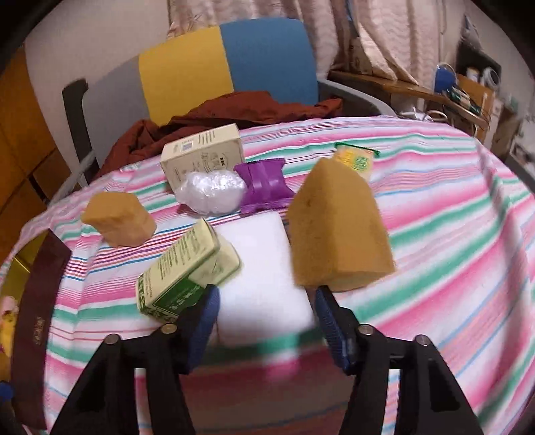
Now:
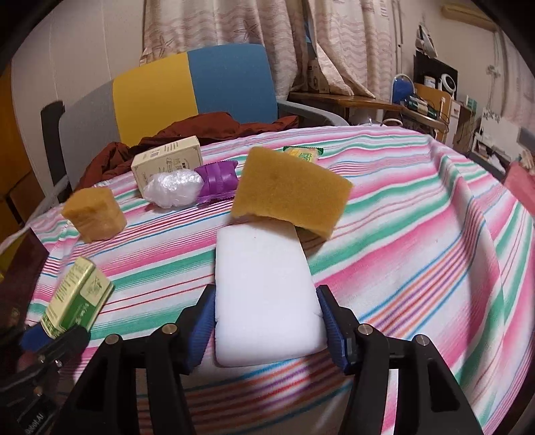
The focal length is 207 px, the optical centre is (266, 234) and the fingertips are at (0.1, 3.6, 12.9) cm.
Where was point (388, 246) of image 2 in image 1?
[441, 290]
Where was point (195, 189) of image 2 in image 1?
[237, 196]
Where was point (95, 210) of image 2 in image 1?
[119, 220]
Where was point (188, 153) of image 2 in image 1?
[227, 147]
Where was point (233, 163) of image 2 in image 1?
[280, 163]
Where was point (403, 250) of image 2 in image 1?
[454, 295]
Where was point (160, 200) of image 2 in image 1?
[195, 205]
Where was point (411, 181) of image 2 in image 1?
[464, 202]
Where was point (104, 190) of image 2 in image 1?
[130, 196]
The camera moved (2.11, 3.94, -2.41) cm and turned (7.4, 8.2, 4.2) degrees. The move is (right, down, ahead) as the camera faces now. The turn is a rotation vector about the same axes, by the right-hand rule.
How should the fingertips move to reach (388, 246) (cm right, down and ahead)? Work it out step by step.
Match in image 1: (441, 290)
Lens distortion: too large to triangulate
Depth by eye ≈ 14.8 cm
Right of the camera ≈ 10.0 cm
Down from the camera ≈ 1.0 cm
Offset = (right, down, depth) - fingertips = (10.0, 1.0, 14.8) - (0.1, 3.6, 12.9) = (9.9, -2.6, 1.9) cm
Would closing now pinch that exact spot? no
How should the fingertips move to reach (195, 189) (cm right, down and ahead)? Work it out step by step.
Match in image 1: (237, 196)
Lens distortion: small
Corrected for the turn = (237, 196) rotated by (-7.4, -8.2, -4.2) degrees = (205, 226)
Disparity in y = 226 - 189 = 37 px
Pixels from centre = 226 - 234 = -8 px
Depth = (focal length * move down - pixels from centre * move ahead) / disparity = (207 * 3.94 - (-8) * (-2.41)) / 37 = (815.58 - 19.28) / 37 = 796.3 / 37 = 21.5 cm
Right of the camera ≈ -7.8 cm
Down from the camera ≈ -5.0 cm
Offset = (right, down, depth) - fingertips = (-7.8, -5.0, 21.5) - (0.1, 3.6, 12.9) = (-7.9, -8.6, 8.6) cm
Would closing now pinch that exact spot? no
